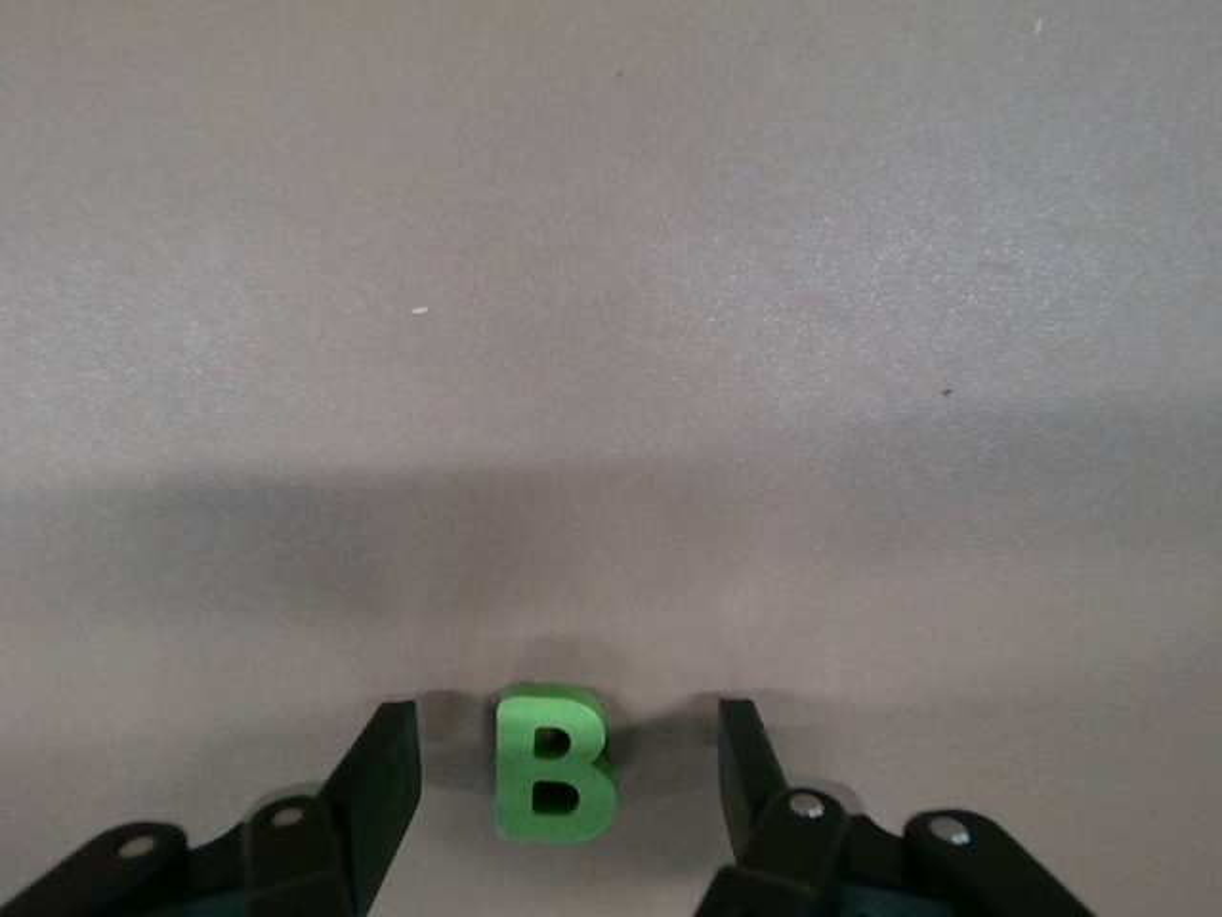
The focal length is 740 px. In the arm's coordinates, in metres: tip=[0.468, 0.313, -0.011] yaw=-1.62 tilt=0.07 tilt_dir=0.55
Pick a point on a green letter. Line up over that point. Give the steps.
Green letter: at (554, 768)
Spot straight below the gripper: (566, 730)
Gap right in the picture ≈ -0.002 m
Gap up in the picture ≈ -0.002 m
Picture right, in the arm's axes = (cos(yaw), sin(yaw)) = (cos(-1.62), sin(-1.62)) = (-0.049, -0.999)
Picture up, in the arm's axes = (-sin(yaw), cos(yaw)) = (0.999, -0.049)
Move = gap right × picture right + gap up × picture up = -0.002 × (-0.049, -0.999) + (-0.002) × (0.999, -0.049) = (-0.002, 0.002) m
Target = tip + move = (0.468, 0.313) + (-0.002, 0.002) = (0.466, 0.315) m
Distance to move = √((-0.002)² + 0.002²) = 0.003 m
Lined up already (within 0.02 m)? 0.003 < 0.02, so yes
